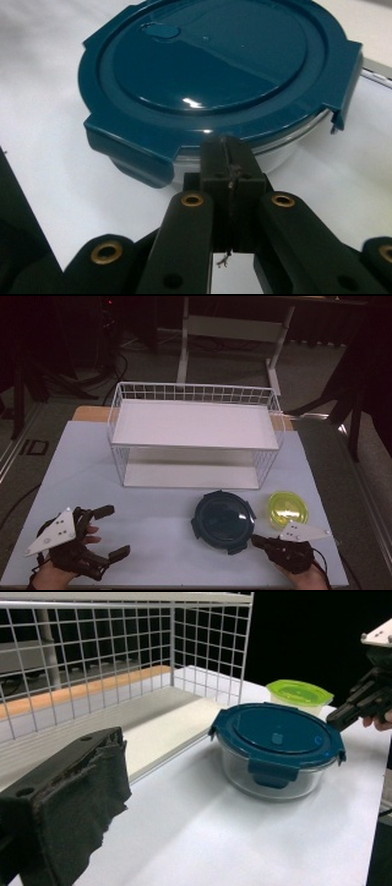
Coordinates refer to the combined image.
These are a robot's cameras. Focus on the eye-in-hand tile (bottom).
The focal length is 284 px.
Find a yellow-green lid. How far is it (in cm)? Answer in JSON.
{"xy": [299, 694], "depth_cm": 48.1}
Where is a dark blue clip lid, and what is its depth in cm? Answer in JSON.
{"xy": [274, 735], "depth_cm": 31.9}
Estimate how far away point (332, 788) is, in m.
0.356
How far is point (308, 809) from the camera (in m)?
0.317
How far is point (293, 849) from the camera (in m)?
0.266
